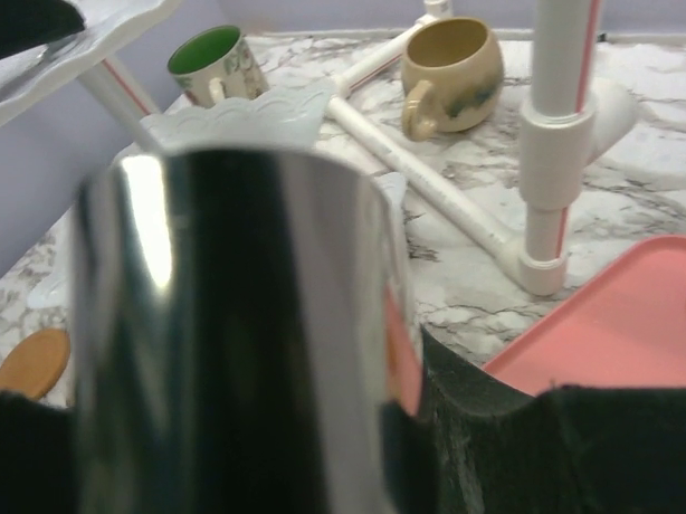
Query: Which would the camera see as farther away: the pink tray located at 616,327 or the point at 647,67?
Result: the point at 647,67
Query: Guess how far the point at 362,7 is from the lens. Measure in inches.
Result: approx. 25.6in
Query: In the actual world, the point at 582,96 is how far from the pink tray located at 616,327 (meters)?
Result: approx. 0.186m
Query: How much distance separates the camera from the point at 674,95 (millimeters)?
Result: approx. 405mm
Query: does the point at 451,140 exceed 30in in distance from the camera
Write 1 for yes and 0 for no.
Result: 0
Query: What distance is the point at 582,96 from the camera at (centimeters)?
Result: approx. 19.2cm
